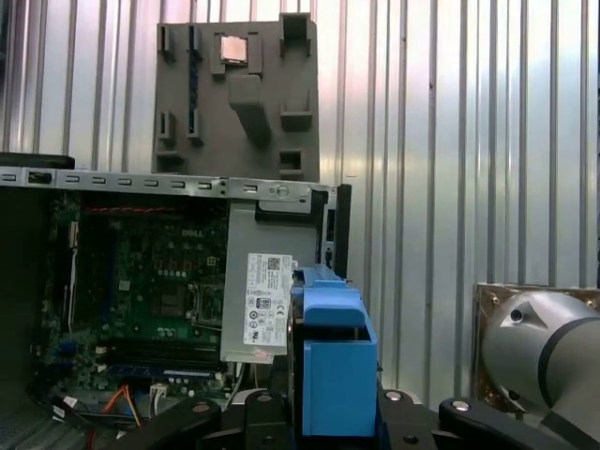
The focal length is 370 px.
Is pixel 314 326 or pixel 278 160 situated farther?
pixel 278 160

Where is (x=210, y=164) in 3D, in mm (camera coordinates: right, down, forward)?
(-112, -83, 476)

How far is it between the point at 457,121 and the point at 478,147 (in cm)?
4.4

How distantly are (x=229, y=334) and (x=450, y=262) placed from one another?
12.02 inches

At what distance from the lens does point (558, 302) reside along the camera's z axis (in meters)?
0.425

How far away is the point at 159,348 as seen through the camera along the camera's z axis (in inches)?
17.79

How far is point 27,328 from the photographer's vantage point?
0.432 m

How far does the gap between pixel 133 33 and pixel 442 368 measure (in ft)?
1.959

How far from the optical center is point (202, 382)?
0.448 metres

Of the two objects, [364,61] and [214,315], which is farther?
[364,61]

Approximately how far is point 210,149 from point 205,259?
140mm

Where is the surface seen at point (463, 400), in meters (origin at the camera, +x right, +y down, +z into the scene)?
(0.050, 0.052, 0.112)

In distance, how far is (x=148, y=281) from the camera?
18.04 inches

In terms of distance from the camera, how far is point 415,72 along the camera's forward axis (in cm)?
48.8

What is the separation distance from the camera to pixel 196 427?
3.92 inches

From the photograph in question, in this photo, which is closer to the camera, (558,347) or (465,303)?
(558,347)

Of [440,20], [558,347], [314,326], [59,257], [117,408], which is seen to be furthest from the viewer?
[440,20]

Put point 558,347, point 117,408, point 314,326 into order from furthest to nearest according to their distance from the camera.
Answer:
point 117,408
point 558,347
point 314,326

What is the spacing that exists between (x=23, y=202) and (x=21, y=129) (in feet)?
0.463

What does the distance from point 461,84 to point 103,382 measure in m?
0.591

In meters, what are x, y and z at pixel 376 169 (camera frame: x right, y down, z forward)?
(0.102, -0.078, 0.482)

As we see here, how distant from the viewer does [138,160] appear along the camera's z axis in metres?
0.483

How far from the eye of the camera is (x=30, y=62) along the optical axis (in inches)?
19.27
